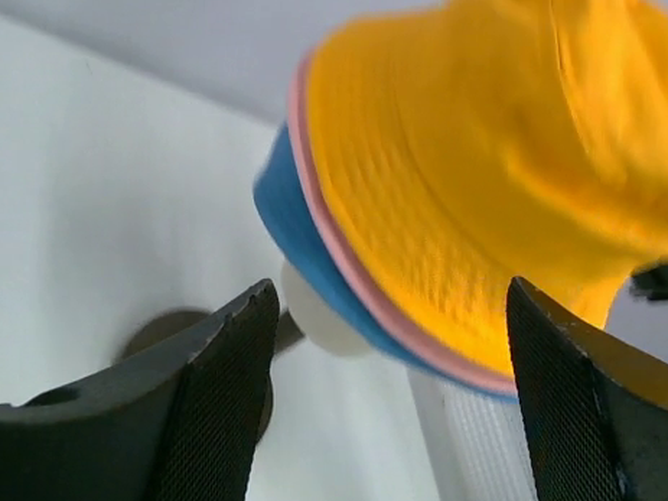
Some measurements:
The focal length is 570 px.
In the camera's image, would moving the brim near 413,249 straight to the left head it toward the blue hat near 282,205?
yes
Is it true that the yellow-orange hat near 538,126 is anywhere but the right half of the image?
no
Which of the gripper's sides, right or left, faces away from the blue hat near 282,205 from the wrist camera's view?
right
If the items were listed from top to bottom as they appear in the image, would the brim come before the yellow-orange hat near 538,126?
no
